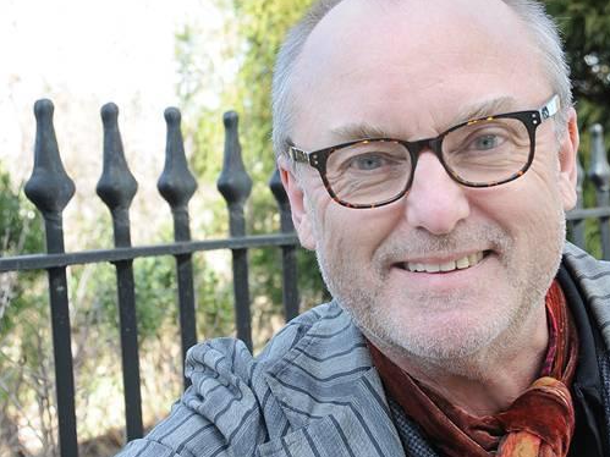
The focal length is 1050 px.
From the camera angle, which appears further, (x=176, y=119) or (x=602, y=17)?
(x=602, y=17)

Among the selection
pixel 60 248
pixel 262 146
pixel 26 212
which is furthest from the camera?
pixel 262 146

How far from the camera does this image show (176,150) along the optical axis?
2912 millimetres

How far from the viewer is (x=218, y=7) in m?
7.60

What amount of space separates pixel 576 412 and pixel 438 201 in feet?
1.55

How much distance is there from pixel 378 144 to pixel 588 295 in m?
0.56

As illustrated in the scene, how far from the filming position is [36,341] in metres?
4.89

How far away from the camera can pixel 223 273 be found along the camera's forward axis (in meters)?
7.32

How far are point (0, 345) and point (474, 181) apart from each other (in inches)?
120

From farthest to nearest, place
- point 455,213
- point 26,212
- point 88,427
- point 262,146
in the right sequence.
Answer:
point 262,146 → point 88,427 → point 26,212 → point 455,213

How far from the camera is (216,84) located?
7.78 m

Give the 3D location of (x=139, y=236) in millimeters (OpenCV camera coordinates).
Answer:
(-1106, 53, 7040)

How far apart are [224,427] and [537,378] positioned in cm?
60

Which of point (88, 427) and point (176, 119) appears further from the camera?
point (88, 427)

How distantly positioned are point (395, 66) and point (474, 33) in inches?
6.3

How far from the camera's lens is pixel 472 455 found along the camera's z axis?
1.78 meters

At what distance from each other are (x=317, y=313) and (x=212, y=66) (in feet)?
19.3

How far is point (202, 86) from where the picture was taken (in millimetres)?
7758

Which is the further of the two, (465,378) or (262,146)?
(262,146)

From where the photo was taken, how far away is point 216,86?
7787 millimetres

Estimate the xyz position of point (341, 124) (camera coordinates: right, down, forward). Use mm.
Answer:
(63, -178, 1794)

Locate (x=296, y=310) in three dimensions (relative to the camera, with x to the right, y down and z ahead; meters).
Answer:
(-0.03, 0.26, 3.26)

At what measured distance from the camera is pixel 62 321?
8.22 feet
